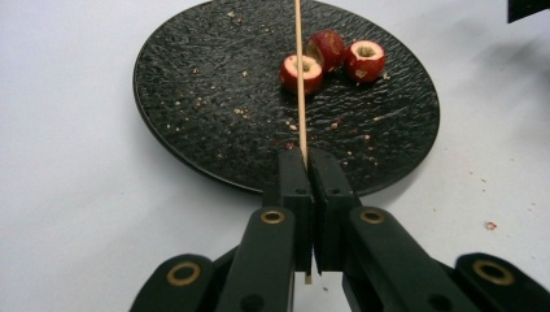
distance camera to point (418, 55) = 27 cm
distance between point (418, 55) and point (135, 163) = 26 cm
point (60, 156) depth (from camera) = 16 cm
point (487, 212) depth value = 17 cm
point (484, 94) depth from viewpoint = 24 cm
